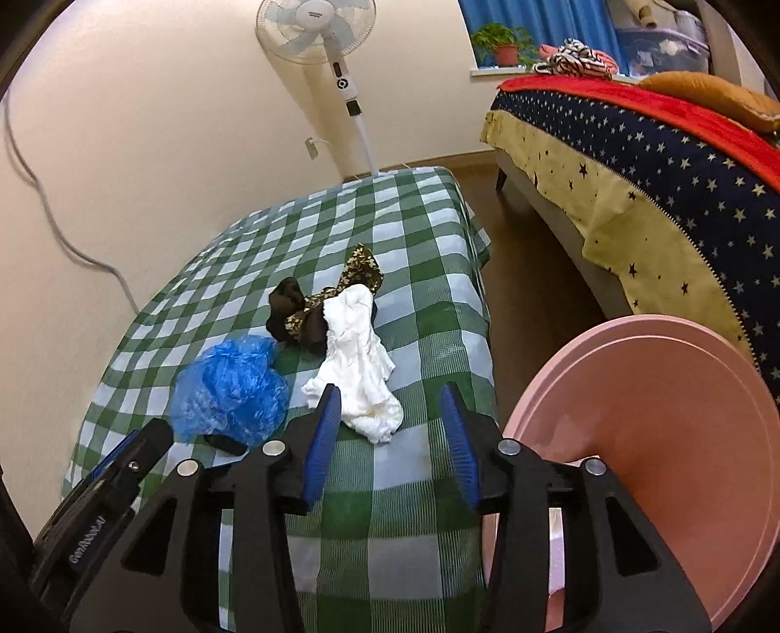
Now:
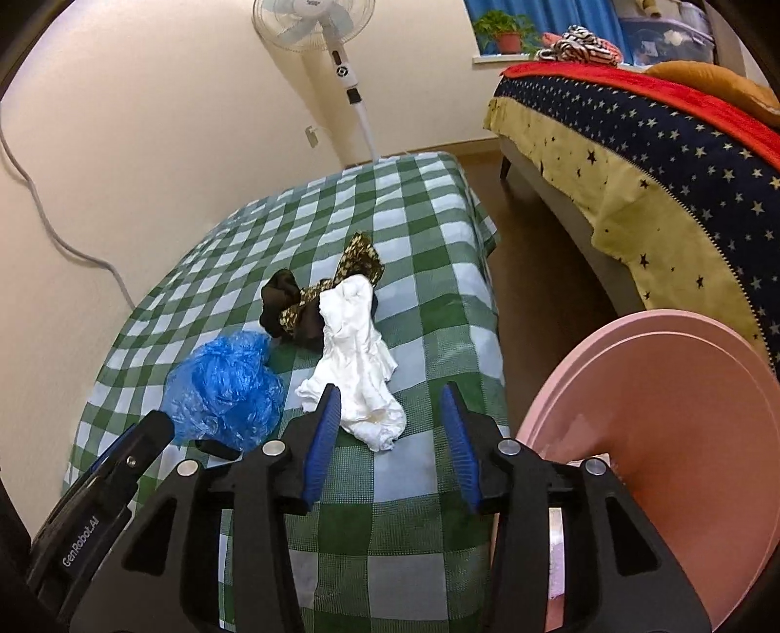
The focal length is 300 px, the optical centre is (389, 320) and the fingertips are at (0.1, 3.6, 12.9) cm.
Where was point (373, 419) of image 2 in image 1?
[373, 413]
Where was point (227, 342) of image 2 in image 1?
[235, 345]
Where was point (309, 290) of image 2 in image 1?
[313, 297]
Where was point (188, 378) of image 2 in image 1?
[198, 377]
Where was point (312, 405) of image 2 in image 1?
[316, 403]
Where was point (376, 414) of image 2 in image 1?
[376, 408]
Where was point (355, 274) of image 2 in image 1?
[356, 283]
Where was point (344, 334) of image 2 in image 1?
[346, 338]
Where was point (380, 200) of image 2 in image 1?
[379, 213]
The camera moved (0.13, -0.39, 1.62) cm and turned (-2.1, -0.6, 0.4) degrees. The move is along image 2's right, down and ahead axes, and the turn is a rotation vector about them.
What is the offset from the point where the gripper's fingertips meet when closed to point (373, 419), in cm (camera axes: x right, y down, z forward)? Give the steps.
Match in image 1: (373, 413)
Lens distortion: small
Without the rotation = (373, 413) rotated by (2.1, 0.6, -0.4) degrees = (377, 401)
Shift in y = 401 - 419 = -18 px
Pixels from centre = 401 - 320 = 81 px
Depth = (focal length * move down - pixels from centre * move ahead) / shift = (300 * (-0.39) - 81 * 1.62) / (-18) = (-117 - 131.22) / (-18) = -248.22 / (-18) = 13.8 cm
Right of the camera: about -0.7 cm
Down from the camera: about 4.7 cm
Offset = (right, down, depth) - fingertips = (-0.7, 4.7, 13.8) - (0.1, 3.6, 12.9) = (-0.8, 1.1, 0.9) cm
If I closed now, would that point be between the fingertips? maybe
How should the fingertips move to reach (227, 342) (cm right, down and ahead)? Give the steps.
Match in image 1: (235, 345)
Lens distortion: too large to triangulate
Depth: about 18.8 cm
Right of the camera: about -11.3 cm
Down from the camera: about 1.6 cm
Offset = (right, down, depth) - fingertips = (-11.3, 1.6, 18.8) - (0.1, 3.6, 12.9) = (-11.4, -2.0, 5.9) cm
If I closed now, would that point be between the fingertips? no
